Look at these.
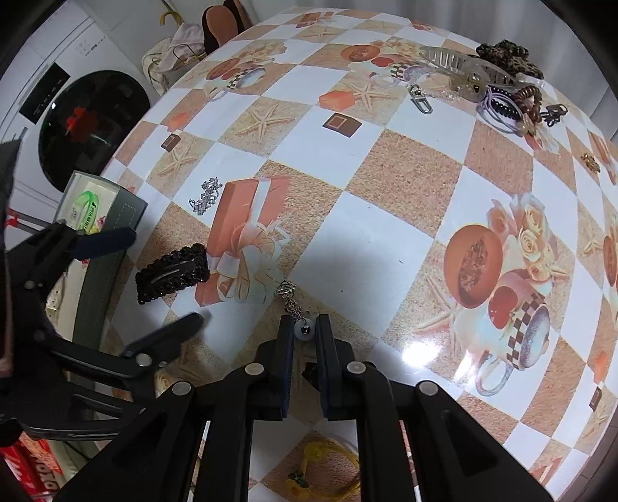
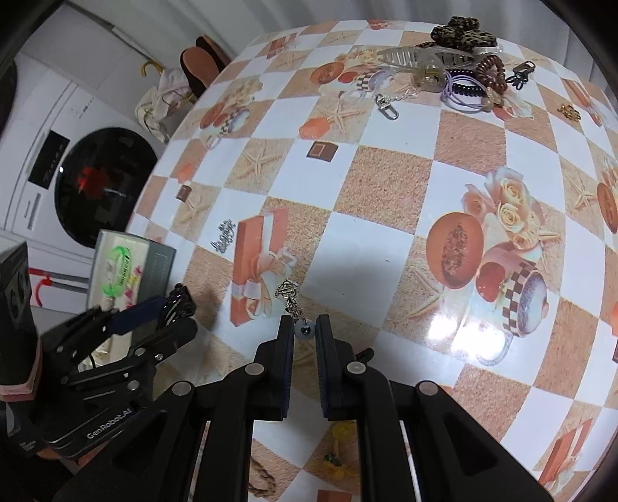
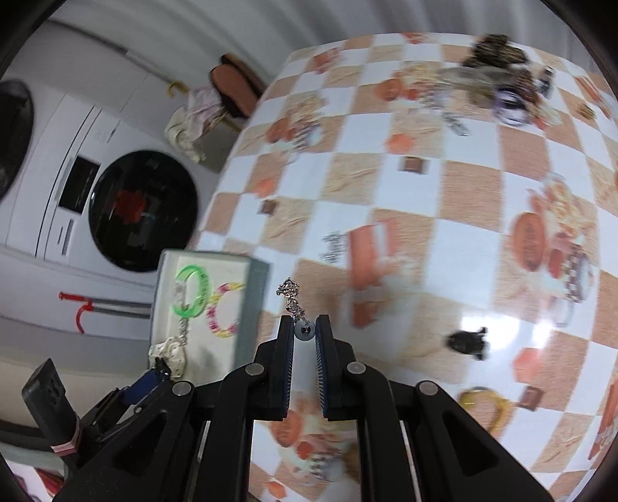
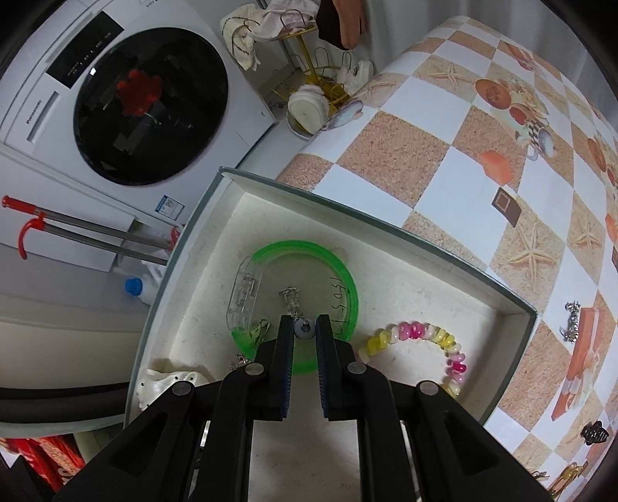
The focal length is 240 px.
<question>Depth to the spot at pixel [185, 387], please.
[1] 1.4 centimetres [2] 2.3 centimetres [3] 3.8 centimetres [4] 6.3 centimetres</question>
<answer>[4]</answer>
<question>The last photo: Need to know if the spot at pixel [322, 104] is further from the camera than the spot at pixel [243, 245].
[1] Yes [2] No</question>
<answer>[1]</answer>
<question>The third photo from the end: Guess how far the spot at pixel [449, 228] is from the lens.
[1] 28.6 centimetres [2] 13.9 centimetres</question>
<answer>[2]</answer>
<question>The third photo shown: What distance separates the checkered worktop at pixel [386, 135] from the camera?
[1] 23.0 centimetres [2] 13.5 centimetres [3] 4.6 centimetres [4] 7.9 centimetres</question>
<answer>[1]</answer>
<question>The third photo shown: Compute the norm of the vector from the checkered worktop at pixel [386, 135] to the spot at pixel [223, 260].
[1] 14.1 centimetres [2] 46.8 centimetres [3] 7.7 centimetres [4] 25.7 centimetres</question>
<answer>[4]</answer>
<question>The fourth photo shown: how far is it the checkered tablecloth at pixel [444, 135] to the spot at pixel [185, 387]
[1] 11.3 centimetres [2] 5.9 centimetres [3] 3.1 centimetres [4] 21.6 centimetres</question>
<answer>[4]</answer>
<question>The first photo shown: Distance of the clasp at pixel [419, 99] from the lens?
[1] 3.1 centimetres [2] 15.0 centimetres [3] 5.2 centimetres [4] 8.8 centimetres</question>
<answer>[2]</answer>
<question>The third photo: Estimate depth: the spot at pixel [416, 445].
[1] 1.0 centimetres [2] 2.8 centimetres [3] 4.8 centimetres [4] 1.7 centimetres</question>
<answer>[3]</answer>
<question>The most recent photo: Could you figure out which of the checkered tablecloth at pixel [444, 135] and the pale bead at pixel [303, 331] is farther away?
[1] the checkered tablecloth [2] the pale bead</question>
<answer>[1]</answer>
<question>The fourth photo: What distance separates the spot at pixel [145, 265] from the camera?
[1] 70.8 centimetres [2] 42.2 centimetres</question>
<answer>[1]</answer>
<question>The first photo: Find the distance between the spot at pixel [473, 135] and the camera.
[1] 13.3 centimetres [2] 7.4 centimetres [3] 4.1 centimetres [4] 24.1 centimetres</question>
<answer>[1]</answer>
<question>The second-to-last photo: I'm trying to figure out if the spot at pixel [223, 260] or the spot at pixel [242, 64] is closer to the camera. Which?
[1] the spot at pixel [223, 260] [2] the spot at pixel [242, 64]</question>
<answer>[1]</answer>
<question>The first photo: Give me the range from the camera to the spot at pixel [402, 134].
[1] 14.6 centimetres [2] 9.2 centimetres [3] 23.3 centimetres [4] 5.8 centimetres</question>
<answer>[1]</answer>
